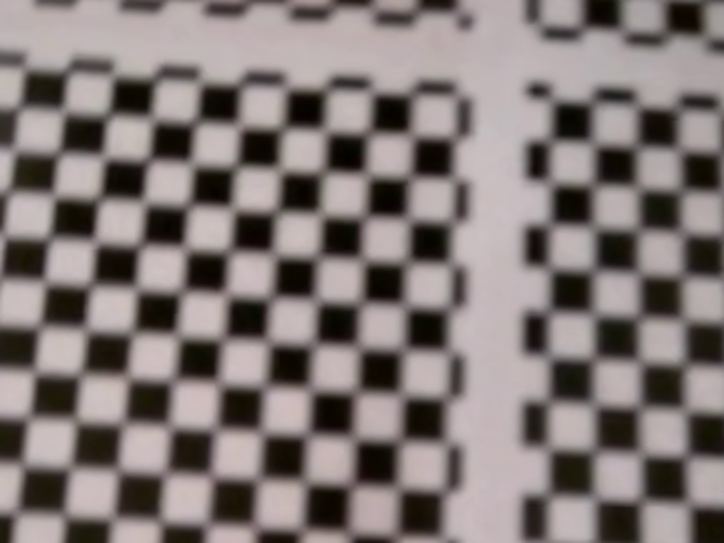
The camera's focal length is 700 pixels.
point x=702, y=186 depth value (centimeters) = 11.4
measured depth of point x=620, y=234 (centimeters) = 11.1
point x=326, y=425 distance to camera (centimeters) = 10.2
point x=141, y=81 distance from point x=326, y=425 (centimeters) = 6.1
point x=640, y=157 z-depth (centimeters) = 11.5
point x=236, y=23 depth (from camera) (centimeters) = 11.6
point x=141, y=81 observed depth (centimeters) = 11.3
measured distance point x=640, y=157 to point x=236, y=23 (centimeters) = 6.7
